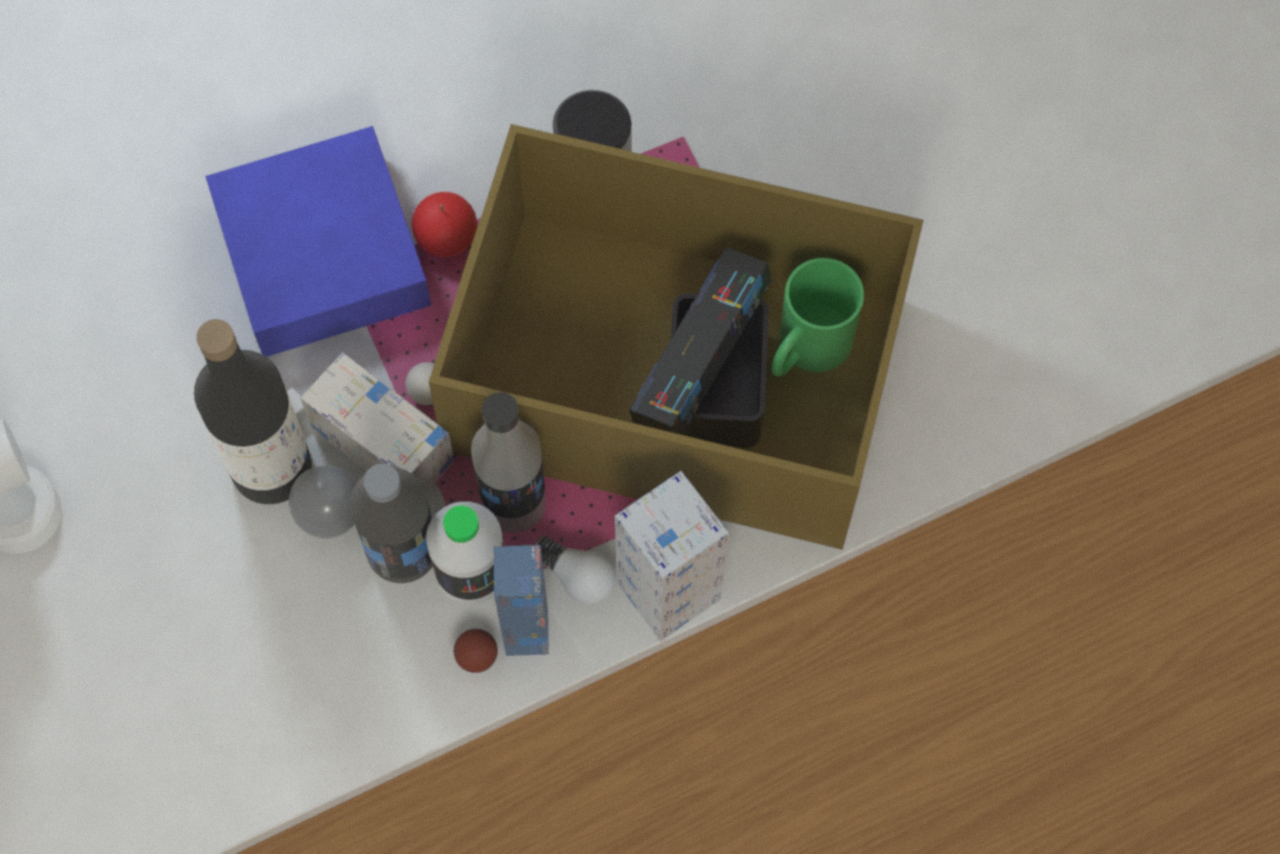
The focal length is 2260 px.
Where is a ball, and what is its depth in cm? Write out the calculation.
Position in the image: (322, 501)
Edge pixels: (320, 537), (324, 465)
Size in the image = √((324 − 320)² + (537 − 465)²) = 72 px
Physical size ≈ 6.5 cm
Distance from the camera = focal length × physical size / size in the image = 2260 × 6.5 / 72 = 204.0 cm
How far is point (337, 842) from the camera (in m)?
2.734
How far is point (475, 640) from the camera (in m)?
1.994
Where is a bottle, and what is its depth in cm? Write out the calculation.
Position in the image: (249, 416)
Edge pixels: (207, 429), (286, 391)
Size in the image = √((286 − 207)² + (429 − 391)²) = 88 px
Physical size ≈ 7.4 cm
Distance from the camera = focal length × physical size / size in the image = 2260 × 7.4 / 88 = 190.0 cm
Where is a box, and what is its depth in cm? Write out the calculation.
Position in the image: (701, 343)
Edge pixels: (677, 329), (726, 358)
Size in the image = √((726 − 677)² + (358 − 329)²) = 57 px
Physical size ≈ 5.2 cm
Distance from the camera = focal length × physical size / size in the image = 2260 × 5.2 / 57 = 206.2 cm
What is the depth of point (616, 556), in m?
1.978
